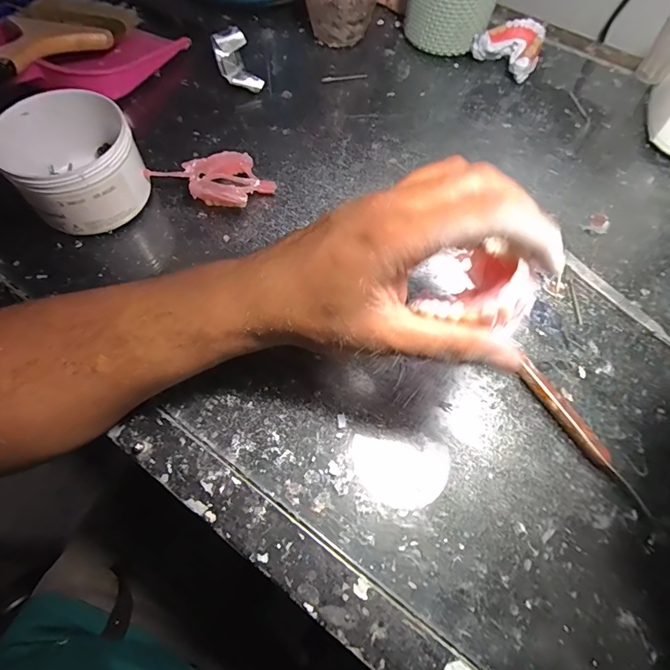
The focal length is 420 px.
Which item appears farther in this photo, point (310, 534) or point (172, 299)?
point (310, 534)

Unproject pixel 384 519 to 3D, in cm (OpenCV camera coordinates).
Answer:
(2.9, 10.9, 24.3)

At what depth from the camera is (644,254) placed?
0.343 m

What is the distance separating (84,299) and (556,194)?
1.237 ft

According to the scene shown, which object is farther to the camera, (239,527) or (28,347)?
(239,527)

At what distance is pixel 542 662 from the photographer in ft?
0.707

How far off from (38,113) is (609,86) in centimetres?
53.9

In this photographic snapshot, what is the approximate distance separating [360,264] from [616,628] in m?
0.239

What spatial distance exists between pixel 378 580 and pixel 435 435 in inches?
3.58

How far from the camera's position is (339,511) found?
0.801ft

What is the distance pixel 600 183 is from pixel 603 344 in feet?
0.551

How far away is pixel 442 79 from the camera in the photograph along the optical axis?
17.37 inches

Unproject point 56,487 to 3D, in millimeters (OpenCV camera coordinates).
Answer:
(-746, 409, 1087)

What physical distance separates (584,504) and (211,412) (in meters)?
0.238

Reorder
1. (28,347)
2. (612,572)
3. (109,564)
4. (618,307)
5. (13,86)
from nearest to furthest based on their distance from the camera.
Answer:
(28,347), (612,572), (618,307), (13,86), (109,564)

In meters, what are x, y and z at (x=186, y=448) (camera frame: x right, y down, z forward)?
(-0.094, 0.071, 0.257)

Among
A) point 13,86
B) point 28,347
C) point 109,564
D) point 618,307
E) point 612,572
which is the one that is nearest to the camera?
point 28,347

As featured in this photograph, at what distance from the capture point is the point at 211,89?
1.331 ft

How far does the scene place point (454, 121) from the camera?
410 millimetres

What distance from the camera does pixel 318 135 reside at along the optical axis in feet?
1.289

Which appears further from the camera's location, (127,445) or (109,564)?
(109,564)

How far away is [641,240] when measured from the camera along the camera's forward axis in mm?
350

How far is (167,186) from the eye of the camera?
0.355 metres
